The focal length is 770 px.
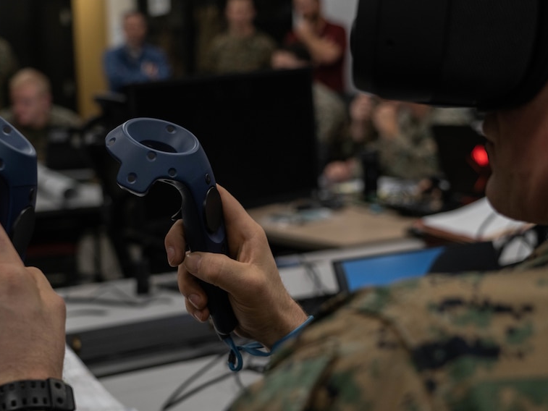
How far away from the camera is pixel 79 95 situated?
9.16 meters

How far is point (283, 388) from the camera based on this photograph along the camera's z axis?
0.39 meters

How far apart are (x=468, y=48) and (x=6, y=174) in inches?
13.2

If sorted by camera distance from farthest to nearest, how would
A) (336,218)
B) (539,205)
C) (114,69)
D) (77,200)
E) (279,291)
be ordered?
(114,69) > (77,200) > (336,218) > (279,291) > (539,205)

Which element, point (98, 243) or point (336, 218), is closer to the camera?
point (336, 218)

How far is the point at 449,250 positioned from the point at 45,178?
2156 millimetres

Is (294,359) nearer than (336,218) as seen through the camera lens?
Yes

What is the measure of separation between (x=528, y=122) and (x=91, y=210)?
273cm

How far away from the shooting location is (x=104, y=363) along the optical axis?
1.27 meters

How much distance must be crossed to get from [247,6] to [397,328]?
5547 mm

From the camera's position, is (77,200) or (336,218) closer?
(336,218)

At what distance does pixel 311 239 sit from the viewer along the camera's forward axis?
7.54 ft

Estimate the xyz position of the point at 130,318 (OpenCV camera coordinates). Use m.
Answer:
(-0.28, 0.22, 1.52)

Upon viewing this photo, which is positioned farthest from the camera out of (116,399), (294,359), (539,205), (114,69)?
(114,69)

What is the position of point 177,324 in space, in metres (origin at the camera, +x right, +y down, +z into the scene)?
(-0.17, 0.21, 1.39)

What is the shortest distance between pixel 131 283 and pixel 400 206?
1.11 m

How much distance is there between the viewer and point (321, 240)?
89.3 inches

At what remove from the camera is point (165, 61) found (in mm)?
6593

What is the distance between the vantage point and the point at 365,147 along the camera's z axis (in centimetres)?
387

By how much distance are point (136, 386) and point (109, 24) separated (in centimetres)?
748

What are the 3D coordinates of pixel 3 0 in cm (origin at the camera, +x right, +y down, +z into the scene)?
(-292, -222, 837)

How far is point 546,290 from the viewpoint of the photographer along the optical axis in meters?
0.42

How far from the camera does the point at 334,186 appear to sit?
10.7 ft
